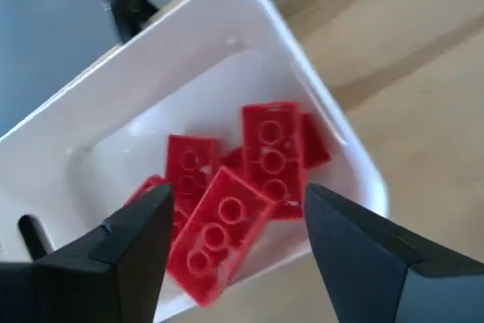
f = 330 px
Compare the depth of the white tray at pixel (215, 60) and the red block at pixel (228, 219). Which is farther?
white tray

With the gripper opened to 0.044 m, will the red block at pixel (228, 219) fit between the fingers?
Yes

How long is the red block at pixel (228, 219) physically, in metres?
0.060

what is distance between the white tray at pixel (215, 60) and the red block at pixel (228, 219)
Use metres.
0.116

